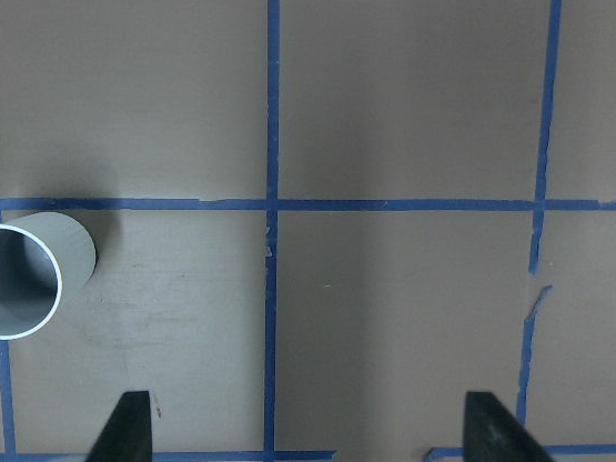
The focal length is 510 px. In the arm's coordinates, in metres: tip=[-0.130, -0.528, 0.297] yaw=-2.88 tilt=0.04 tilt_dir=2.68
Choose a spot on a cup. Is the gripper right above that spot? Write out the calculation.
Cup: pixel (10, 272)
Going straight down, the gripper lands at: (267, 239)
Error right in the picture ≈ -0.222 m
Error up in the picture ≈ -0.023 m
Picture right, in the arm's axes = (cos(yaw), sin(yaw)) = (cos(-2.88), sin(-2.88)) = (-0.966, -0.259)
Picture up, in the arm's axes = (-sin(yaw), cos(yaw)) = (0.259, -0.966)
Move = error right × picture right + error up × picture up = -0.222 × (-0.966, -0.259) + (-0.023) × (0.259, -0.966) = (0.208, 0.080) m
Target = tip + move = (-0.130, -0.528) + (0.208, 0.080) = (0.078, -0.448) m
Distance to move = √(0.208² + 0.080²) = 0.223 m
Lined up (within 0.02 m)? 0.223 ≥ 0.02, so no
